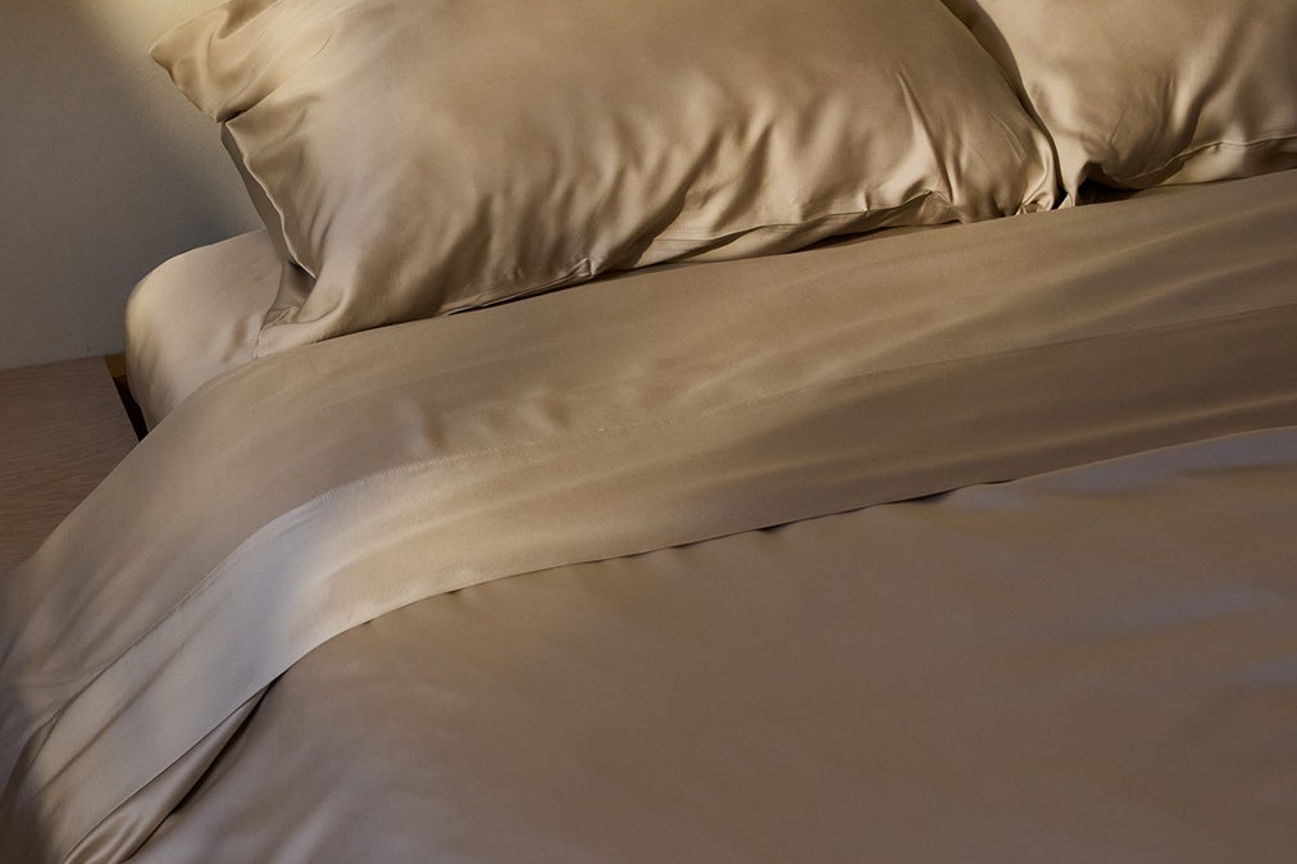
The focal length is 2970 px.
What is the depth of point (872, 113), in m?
2.503
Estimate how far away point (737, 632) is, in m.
2.054
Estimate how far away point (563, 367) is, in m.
2.301
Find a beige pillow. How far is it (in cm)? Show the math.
Location: (600, 107)
Opposite edges: (233, 140), (993, 73)
Size in the image = sqrt((993 - 233)^2 + (140 - 73)^2) = 763 px
Actual size: about 64.0 cm
Distance = focal length * actual size / size in the image = 2970 * 64.0 / 763 = 249.1 cm
